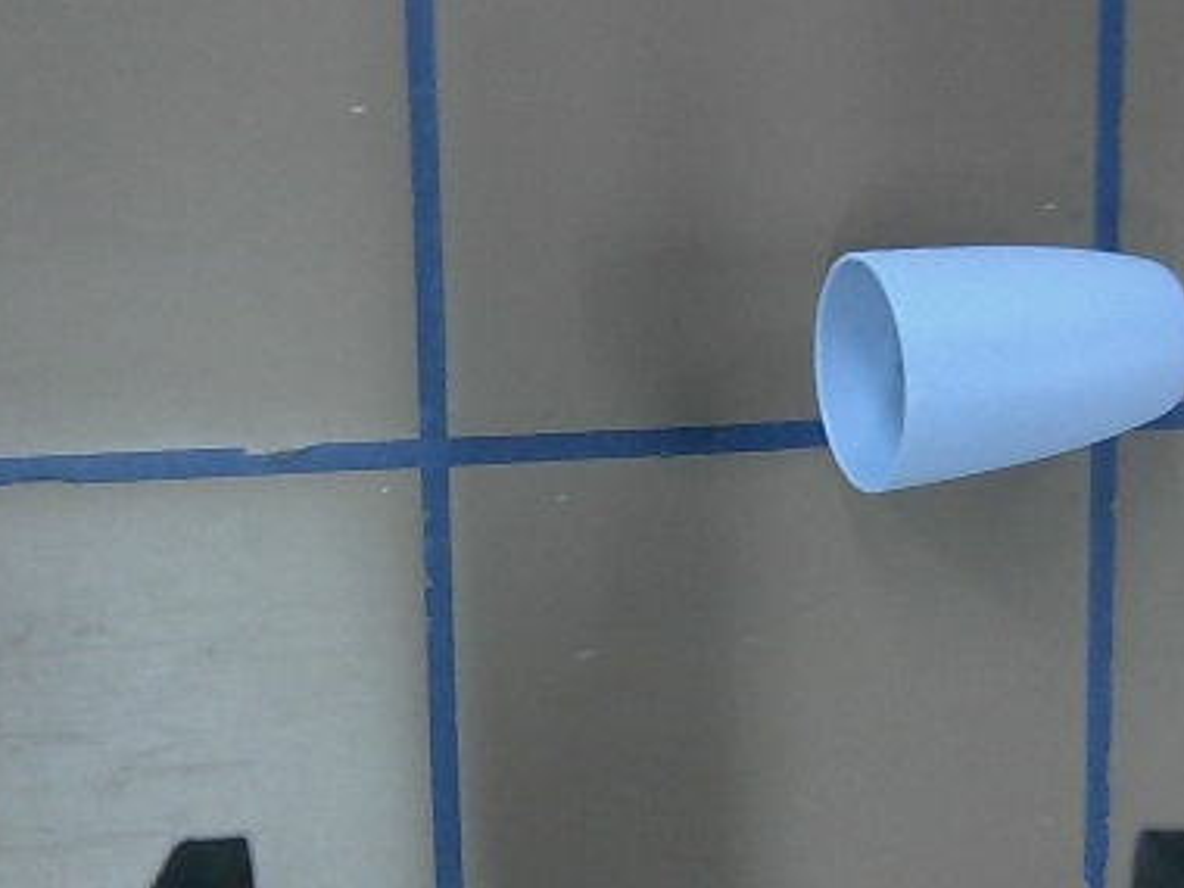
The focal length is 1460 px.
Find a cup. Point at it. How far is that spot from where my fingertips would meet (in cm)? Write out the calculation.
Where the fingertips would meet: at (690, 865), depth ≈ 15.9 cm
Cup: at (967, 359), depth ≈ 44.3 cm
Ahead = object depth - fingertip depth = 44.3 - 15.9 = 28.4 cm
Right of the fingertips ≈ 10.4 cm
Down from the fingertips ≈ -8.5 cm
Distance = √(ahead² + right² + down²) = √(28.4² + 10.4² + (-8.5)²) = 31.4 cm
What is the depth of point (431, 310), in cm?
49.9
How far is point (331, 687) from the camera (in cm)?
50.9
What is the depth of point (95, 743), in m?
0.502
